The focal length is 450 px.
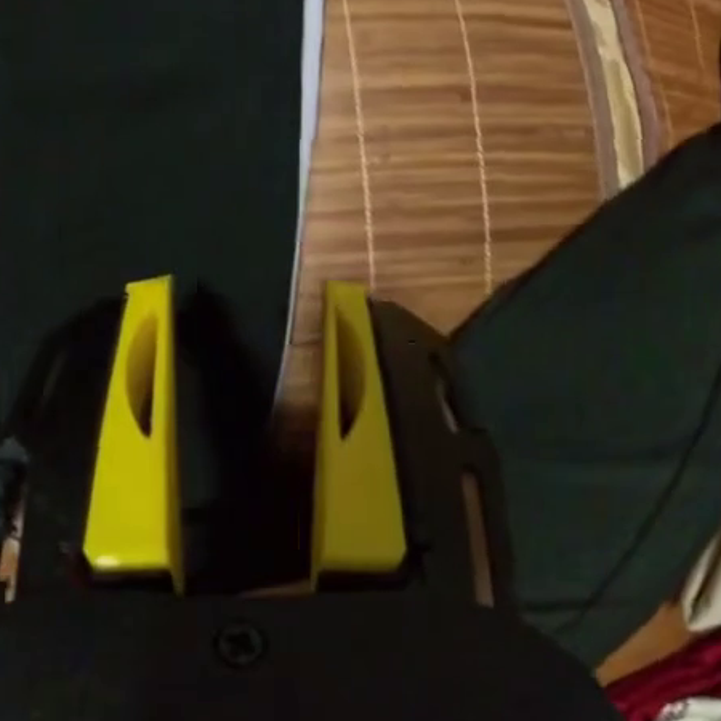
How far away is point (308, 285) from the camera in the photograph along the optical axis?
0.779 feet

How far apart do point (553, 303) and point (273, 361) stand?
0.533 feet

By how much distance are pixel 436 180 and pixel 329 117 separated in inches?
2.67

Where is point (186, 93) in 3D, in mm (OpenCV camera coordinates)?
(-88, -143, 199)

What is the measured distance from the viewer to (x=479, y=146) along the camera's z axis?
23.3cm

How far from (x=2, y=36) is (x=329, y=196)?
0.236 meters

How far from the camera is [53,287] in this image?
0.700 ft

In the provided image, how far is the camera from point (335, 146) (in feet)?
0.733

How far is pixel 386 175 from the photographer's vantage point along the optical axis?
0.756 feet

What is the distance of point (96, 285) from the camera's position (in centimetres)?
21.7

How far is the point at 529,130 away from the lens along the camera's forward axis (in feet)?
0.767

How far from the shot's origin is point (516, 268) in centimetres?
25.2

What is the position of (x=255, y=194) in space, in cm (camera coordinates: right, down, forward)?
(-5.3, -8.6, 21.8)

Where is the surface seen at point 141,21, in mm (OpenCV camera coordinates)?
(-114, -191, 184)

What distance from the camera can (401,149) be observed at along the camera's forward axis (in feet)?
0.748

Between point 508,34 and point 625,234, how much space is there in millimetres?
137

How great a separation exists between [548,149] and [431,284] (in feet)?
0.354

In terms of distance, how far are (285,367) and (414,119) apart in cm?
15.4
